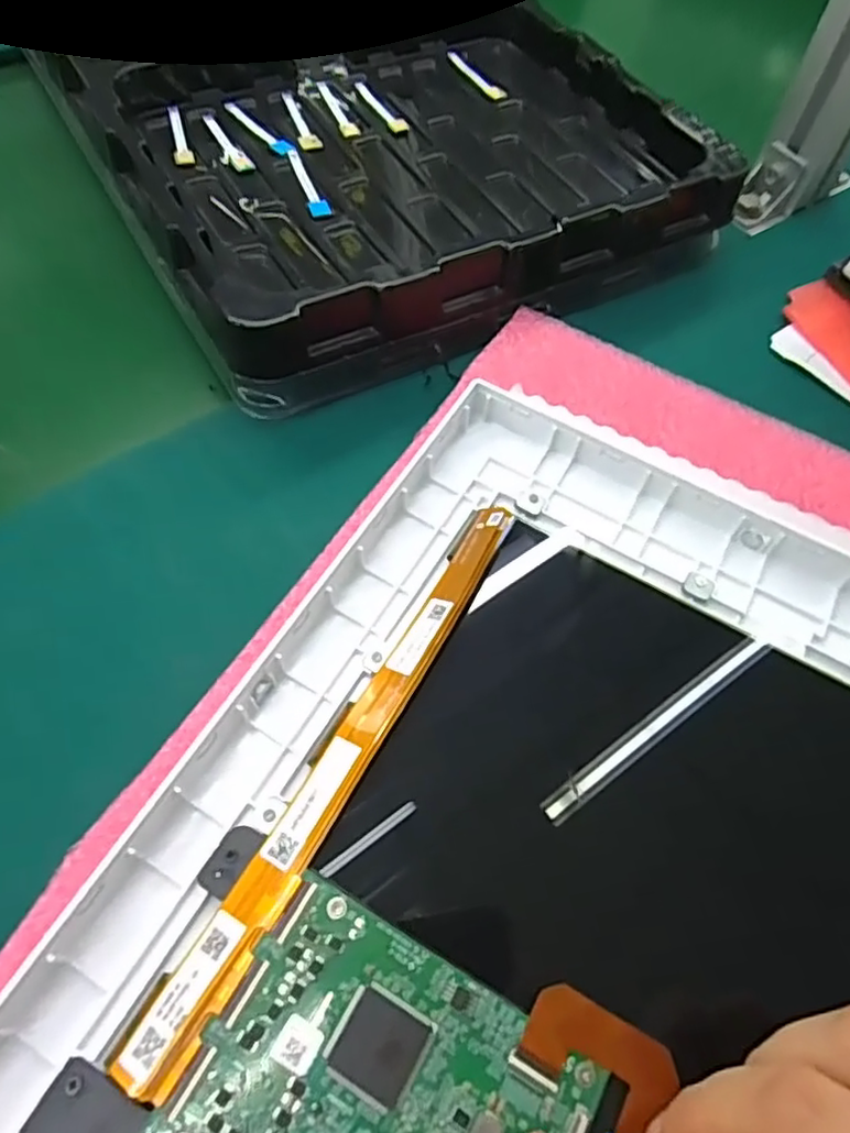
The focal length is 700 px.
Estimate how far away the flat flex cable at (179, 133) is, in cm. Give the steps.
Edge pixels: (174, 106), (186, 167)
True size ~ 3.5 cm
Size in pixels = sqrt((186 - 174)**2 + (167 - 106)**2) = 62 px
Distance = focal length * true size / size in pixels = 700 * 3.5 / 62 = 39.5 cm
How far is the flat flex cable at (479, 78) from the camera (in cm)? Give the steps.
Edge pixels: (446, 54), (504, 100)
True size ~ 4.9 cm
Size in pixels = sqrt((504 - 446)**2 + (100 - 54)**2) = 74 px
Distance = focal length * true size / size in pixels = 700 * 4.9 / 74 = 46.4 cm
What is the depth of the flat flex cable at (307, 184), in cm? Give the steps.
Edge pixels: (287, 152), (327, 218)
True size ~ 4.3 cm
Size in pixels = sqrt((327 - 287)**2 + (218 - 152)**2) = 77 px
Distance = focal length * true size / size in pixels = 700 * 4.3 / 77 = 39.1 cm
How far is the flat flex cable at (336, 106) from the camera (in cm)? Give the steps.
Edge pixels: (321, 81), (354, 138)
True size ~ 4.0 cm
Size in pixels = sqrt((354 - 321)**2 + (138 - 81)**2) = 66 px
Distance = focal length * true size / size in pixels = 700 * 4.0 / 66 = 42.4 cm
